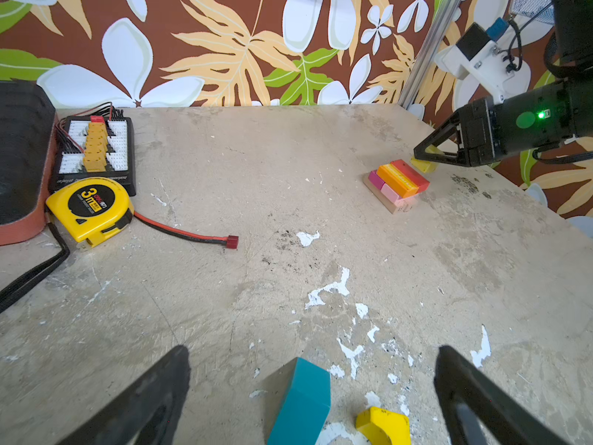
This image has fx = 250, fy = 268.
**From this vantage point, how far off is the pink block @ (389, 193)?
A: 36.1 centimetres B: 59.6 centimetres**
A: 36.1 centimetres

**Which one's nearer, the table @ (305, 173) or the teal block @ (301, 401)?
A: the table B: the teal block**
B: the teal block

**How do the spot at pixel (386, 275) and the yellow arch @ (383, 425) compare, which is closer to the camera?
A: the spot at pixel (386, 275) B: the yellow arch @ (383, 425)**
B: the yellow arch @ (383, 425)

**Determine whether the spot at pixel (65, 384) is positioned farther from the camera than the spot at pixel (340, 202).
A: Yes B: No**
B: No

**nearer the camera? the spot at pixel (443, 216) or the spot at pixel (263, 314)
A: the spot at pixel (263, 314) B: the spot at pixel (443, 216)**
A: the spot at pixel (263, 314)

